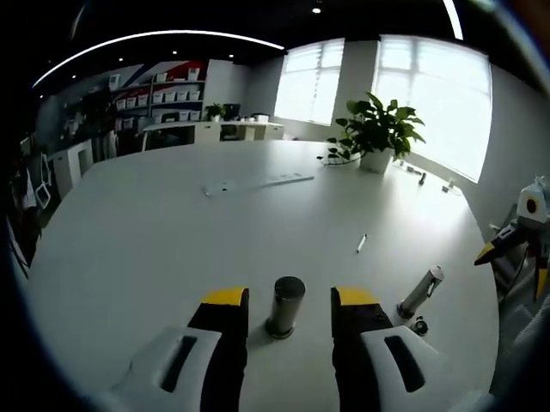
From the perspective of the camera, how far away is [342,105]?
2.459 meters

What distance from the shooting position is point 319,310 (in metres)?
0.158

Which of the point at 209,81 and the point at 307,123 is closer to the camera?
the point at 307,123

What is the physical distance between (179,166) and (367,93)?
0.795m

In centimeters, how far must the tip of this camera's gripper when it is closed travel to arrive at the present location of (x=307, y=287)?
7.4

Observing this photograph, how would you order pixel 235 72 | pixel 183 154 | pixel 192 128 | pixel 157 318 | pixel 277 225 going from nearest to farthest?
pixel 157 318, pixel 277 225, pixel 183 154, pixel 192 128, pixel 235 72

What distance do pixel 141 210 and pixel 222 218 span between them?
158 millimetres

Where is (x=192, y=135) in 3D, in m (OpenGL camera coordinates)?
(-1.445, 1.160, -2.386)

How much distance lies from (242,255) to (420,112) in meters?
2.653

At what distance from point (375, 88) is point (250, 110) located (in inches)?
144.04

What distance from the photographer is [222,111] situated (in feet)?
8.884

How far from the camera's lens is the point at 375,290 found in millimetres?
182

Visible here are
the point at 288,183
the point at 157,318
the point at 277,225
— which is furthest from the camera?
the point at 288,183

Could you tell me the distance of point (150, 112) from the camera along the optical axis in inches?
129.08

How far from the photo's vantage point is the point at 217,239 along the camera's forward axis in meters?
0.228

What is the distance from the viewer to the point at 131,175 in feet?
1.215

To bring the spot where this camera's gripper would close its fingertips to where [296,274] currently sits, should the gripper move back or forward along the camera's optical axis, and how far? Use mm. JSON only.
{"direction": "forward", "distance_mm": 82}

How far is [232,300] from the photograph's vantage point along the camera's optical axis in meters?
0.089

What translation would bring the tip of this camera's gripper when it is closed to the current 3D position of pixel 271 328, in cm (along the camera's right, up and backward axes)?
(-1.5, -3.8, -1.0)

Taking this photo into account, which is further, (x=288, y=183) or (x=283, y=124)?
(x=283, y=124)

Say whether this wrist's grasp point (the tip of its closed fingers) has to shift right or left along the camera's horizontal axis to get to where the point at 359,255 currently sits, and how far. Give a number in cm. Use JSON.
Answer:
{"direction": "right", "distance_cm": 10.0}

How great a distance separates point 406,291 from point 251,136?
11.882 feet

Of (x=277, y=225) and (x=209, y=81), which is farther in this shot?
(x=209, y=81)

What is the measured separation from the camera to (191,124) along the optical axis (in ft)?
7.332

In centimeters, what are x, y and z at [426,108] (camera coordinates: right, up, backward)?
(180.6, 130.7, -154.2)

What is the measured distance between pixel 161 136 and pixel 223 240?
4.640 meters

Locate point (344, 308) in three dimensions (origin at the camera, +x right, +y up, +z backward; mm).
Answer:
(31, -53, -84)
